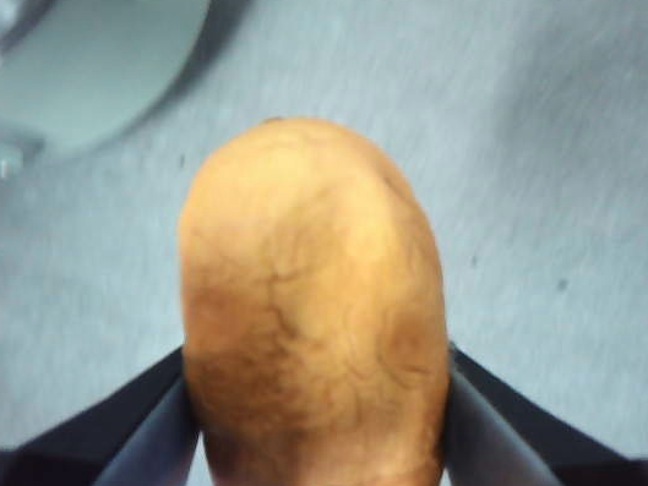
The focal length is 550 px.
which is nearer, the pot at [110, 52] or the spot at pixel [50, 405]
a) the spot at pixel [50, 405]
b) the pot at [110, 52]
b

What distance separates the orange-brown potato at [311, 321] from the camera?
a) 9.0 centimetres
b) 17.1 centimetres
a

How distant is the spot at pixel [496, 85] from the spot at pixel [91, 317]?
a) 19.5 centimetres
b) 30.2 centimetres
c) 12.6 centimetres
b

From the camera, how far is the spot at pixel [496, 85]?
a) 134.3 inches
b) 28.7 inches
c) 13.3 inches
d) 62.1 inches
c

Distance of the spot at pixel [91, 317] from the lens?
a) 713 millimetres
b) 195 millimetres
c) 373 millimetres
c

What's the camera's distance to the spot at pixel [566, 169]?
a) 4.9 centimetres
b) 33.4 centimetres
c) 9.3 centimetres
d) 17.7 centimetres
b

